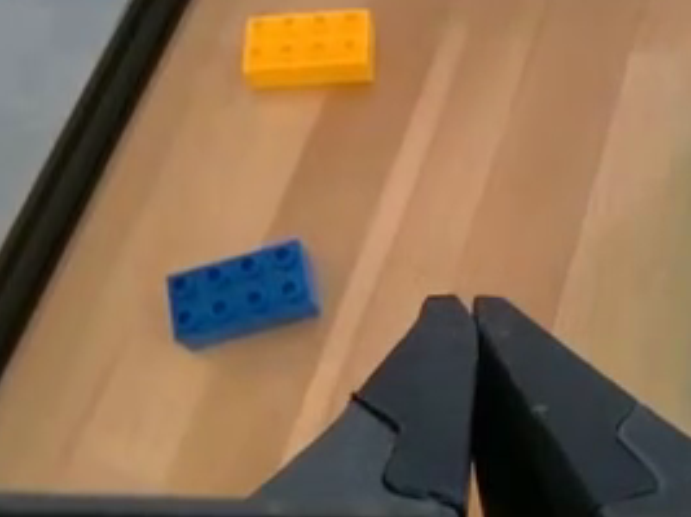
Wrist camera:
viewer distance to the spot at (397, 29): 43.6 cm.
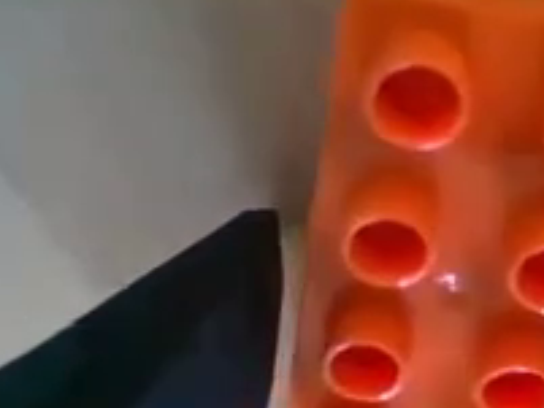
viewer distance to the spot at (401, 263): 8.5 cm.
